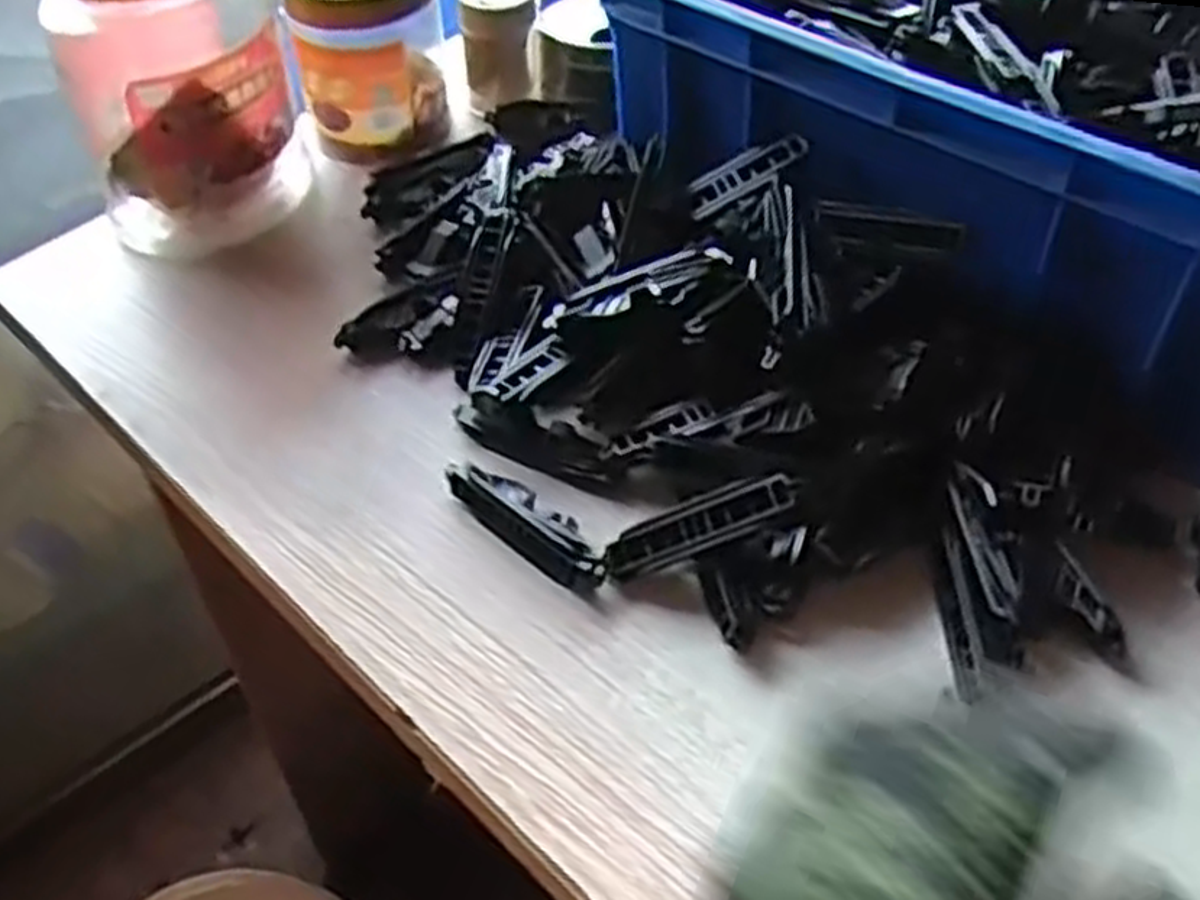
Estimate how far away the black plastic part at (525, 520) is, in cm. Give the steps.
Opposite edges: (450, 464), (603, 582)
True size ≈ 7.8 cm
Size in the image = √((603 - 450)² + (582 - 464)²) = 193 px
Focal length ≈ 1110 px
Depth = focal length · true size / size in the image = 1110 · 7.8 / 193 = 44.9 cm
